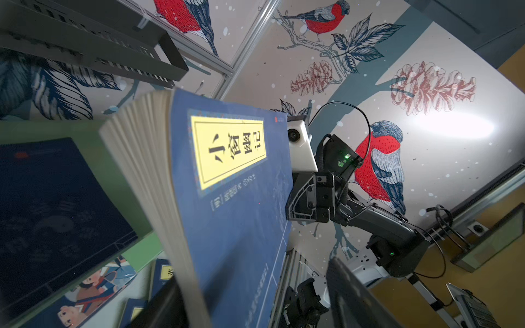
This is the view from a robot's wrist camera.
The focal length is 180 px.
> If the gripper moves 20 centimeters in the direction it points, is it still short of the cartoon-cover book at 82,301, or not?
no
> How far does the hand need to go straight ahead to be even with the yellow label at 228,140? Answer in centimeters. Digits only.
3.9
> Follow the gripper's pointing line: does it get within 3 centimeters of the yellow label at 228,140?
no
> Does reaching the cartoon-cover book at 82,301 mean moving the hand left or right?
left
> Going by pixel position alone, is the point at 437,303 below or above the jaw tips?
below
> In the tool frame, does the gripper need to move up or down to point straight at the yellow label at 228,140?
up
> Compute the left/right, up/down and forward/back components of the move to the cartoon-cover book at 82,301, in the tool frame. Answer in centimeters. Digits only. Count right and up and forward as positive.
(-22.7, -16.9, 7.6)
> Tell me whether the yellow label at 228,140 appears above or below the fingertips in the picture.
above
